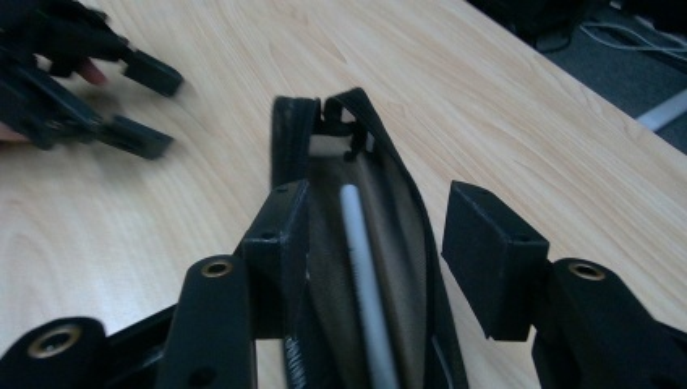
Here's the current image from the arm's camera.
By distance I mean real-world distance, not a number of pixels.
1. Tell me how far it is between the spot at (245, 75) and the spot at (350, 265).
The 3D distance between the spot at (245, 75) and the spot at (350, 265) comes to 200 millimetres.
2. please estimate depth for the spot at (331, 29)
The spot at (331, 29) is at a depth of 366 millimetres.
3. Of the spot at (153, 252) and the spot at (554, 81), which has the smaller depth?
Weighing the spot at (153, 252) against the spot at (554, 81) for camera distance, the nearer is the spot at (153, 252).
